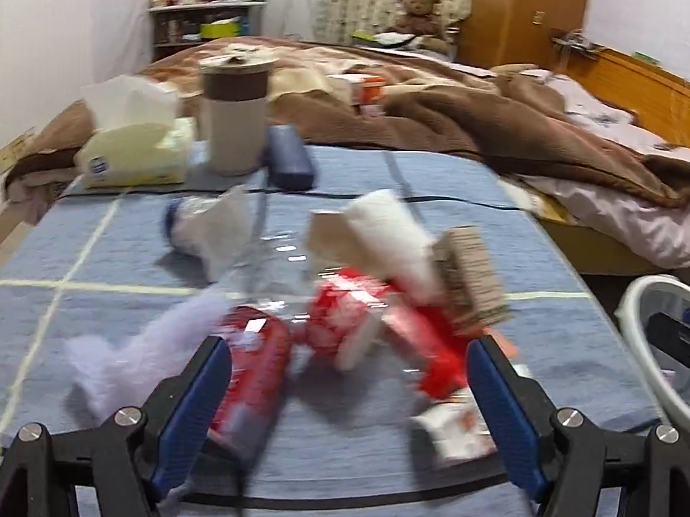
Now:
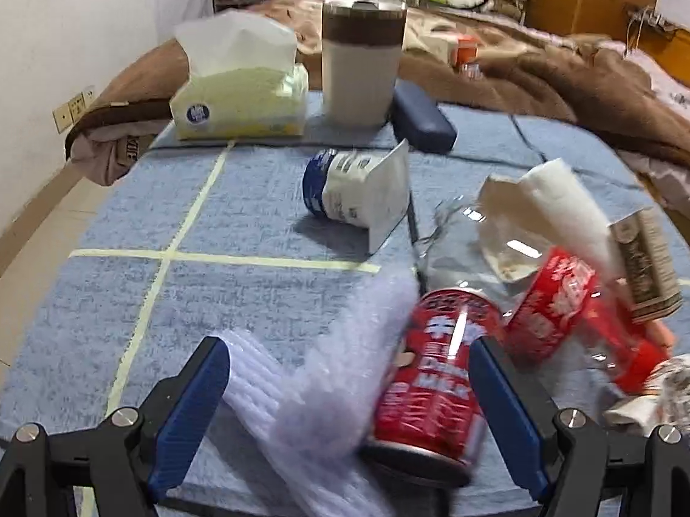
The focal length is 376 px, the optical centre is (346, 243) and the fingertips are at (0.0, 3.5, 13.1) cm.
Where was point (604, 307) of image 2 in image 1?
[413, 321]
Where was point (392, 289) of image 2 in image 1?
[199, 308]
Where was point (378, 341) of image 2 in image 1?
[175, 348]
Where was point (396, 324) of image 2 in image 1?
[200, 336]
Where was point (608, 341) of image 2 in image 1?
[420, 352]
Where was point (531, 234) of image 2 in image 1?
[353, 259]
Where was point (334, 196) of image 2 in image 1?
[180, 234]
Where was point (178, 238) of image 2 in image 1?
[71, 271]
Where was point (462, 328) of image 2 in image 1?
[245, 337]
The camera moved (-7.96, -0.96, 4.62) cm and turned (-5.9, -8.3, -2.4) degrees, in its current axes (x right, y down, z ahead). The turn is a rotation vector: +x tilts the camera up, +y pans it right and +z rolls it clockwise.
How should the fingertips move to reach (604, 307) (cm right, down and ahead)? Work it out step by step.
In image 1: (413, 321)
Lens distortion: too large to triangulate
Estimated depth ≈ 19.8 cm
Right of the camera ≈ 16.6 cm
Down from the camera ≈ 4.2 cm
Offset = (right, down, depth) - fingertips = (16.6, 4.2, 19.8) - (0.0, 3.5, 13.1) = (16.6, 0.7, 6.7) cm
Would closing now pinch that exact spot? no
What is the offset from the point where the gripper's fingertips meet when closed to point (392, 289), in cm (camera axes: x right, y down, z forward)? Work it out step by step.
In image 1: (199, 308)
Lens distortion: too large to triangulate
Estimated depth ≈ 17.1 cm
Right of the camera = (x - centre x) × depth / focal length = (392 - 346) × 17.1 / 376 = 2.1 cm
Down from the camera = (y - centre y) × depth / focal length = (289 - 243) × 17.1 / 376 = 2.1 cm
Offset = (right, down, depth) - fingertips = (2.1, 2.1, 17.1) - (0.0, 3.5, 13.1) = (2.1, -1.4, 4.0) cm
Would closing now pinch that exact spot? no
